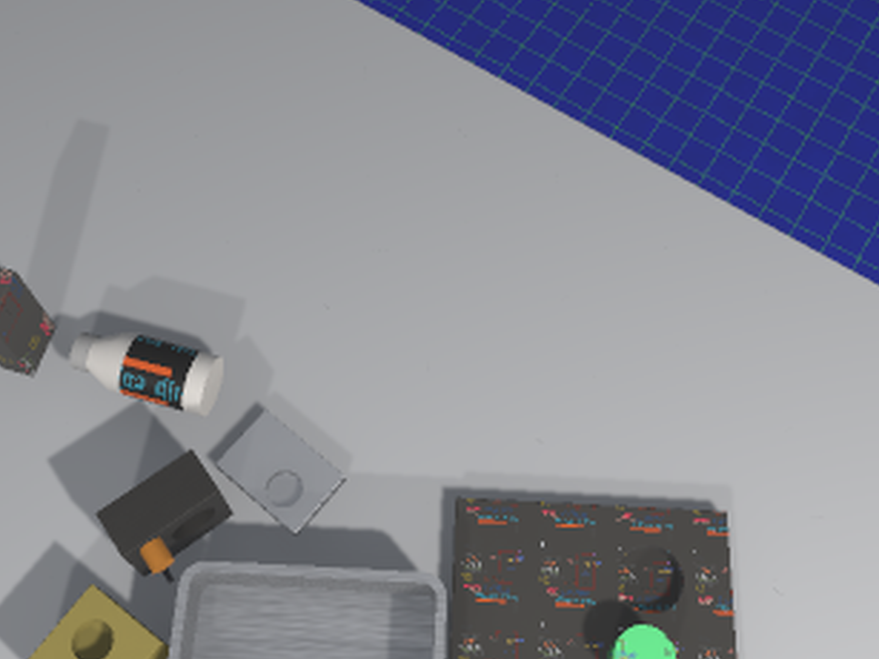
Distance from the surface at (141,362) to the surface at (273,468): 13.0 centimeters
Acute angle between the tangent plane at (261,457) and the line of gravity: 89°
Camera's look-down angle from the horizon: 68°
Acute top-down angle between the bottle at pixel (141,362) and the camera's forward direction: 77°
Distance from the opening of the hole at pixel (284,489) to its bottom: 0.8 centimeters
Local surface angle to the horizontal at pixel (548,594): 0°
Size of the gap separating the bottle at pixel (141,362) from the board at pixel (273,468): 3.2 centimeters
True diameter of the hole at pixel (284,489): 2.9 centimeters
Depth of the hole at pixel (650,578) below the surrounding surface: 1.2 centimeters
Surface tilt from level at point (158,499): 0°
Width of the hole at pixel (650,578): 4.9 centimeters
